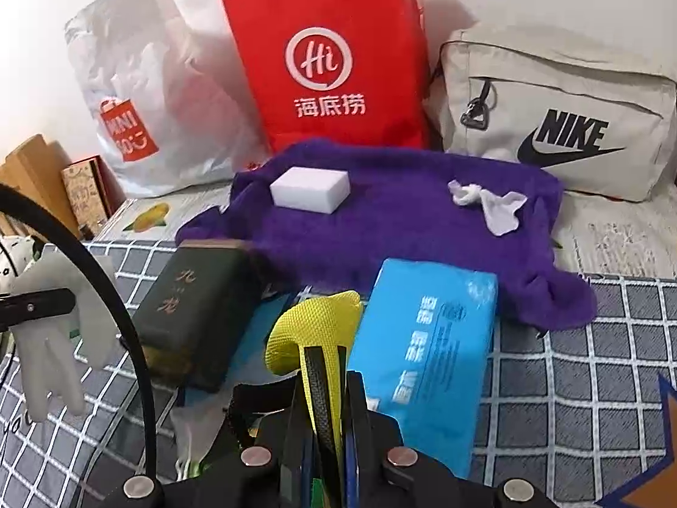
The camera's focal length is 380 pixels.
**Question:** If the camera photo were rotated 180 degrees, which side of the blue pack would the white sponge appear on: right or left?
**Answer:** right

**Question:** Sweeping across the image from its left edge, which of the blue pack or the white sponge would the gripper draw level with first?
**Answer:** the white sponge

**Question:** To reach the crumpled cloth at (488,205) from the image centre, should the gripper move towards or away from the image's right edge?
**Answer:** towards

